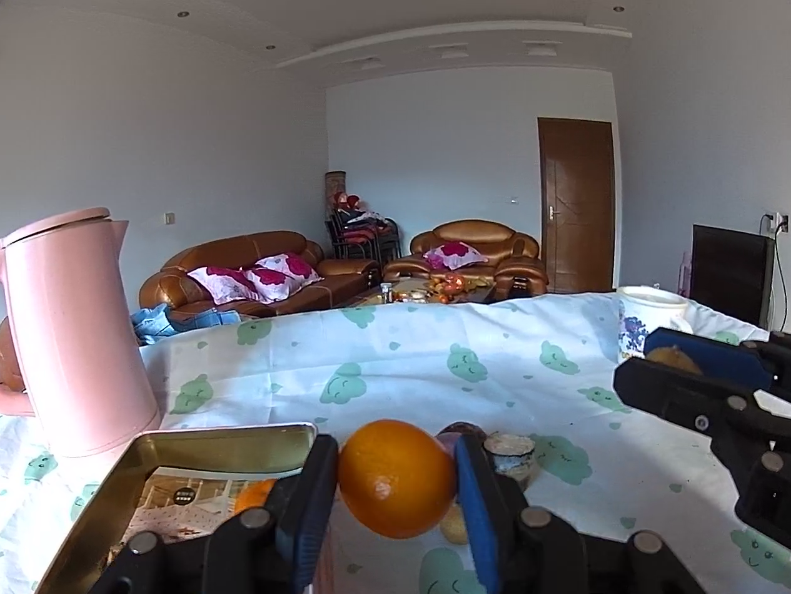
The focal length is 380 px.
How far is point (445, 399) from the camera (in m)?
0.376
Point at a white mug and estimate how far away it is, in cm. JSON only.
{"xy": [644, 308], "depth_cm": 37.5}
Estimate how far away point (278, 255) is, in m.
3.217
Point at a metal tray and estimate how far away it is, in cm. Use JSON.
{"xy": [255, 449], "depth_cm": 26.1}
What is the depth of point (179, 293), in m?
2.171
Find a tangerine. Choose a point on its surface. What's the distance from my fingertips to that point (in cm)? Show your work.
Where the fingertips would meet: at (395, 447), depth ~ 13.1 cm
Tangerine: at (394, 472), depth ~ 10.4 cm
Forward = object depth - fingertip depth = 10.4 - 13.1 = -2.7 cm
Right of the fingertips ~ 0.0 cm
Down from the fingertips ~ 0.0 cm
Straight-line distance = sqrt(forward**2 + right**2 + down**2) = sqrt((-2.7)**2 + 0.0**2 + 0.0**2) = 2.7 cm
